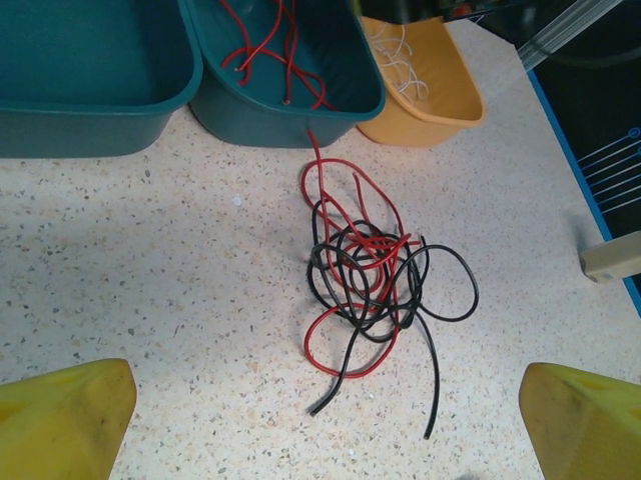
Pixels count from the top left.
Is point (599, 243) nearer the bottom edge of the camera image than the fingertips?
no

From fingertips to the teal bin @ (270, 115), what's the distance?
21.0 cm

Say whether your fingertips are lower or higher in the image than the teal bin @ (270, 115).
lower

